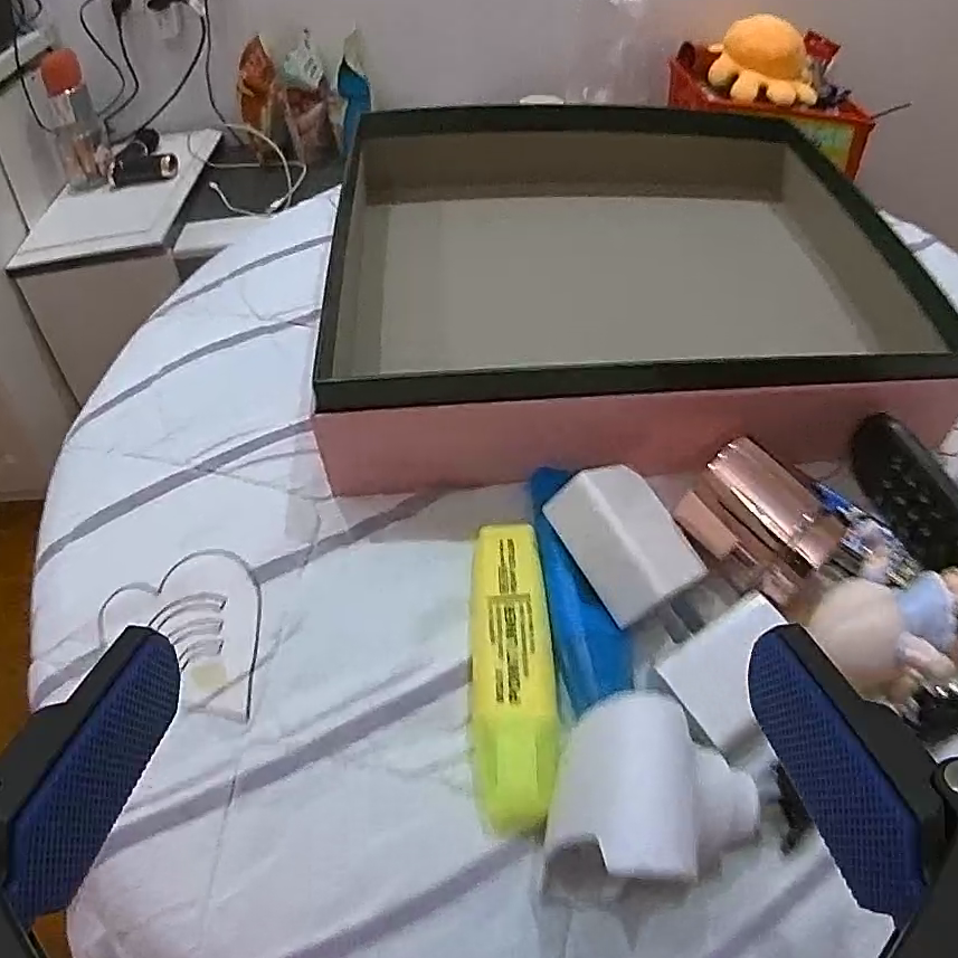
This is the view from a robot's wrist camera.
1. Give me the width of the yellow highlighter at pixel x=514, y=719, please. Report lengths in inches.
Around 1.0 inches
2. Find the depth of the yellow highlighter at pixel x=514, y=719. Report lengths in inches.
Around 7.7 inches
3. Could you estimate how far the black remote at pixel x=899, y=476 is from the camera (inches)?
Around 9.2 inches
